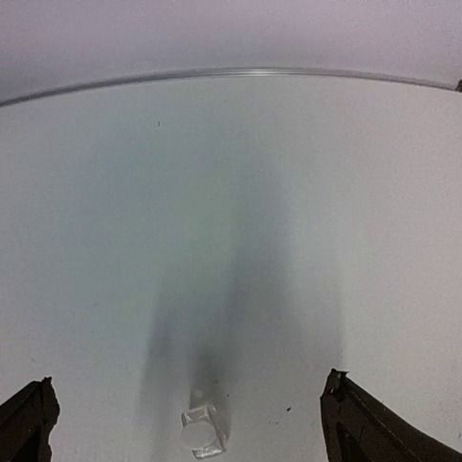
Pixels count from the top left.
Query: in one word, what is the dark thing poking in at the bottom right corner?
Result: gripper
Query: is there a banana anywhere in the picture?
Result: no, there's no banana in view.
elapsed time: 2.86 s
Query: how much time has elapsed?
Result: 2.86 s
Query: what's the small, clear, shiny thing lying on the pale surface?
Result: a small transparent object
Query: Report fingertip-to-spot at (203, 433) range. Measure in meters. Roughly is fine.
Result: Approximately 0.14 meters.
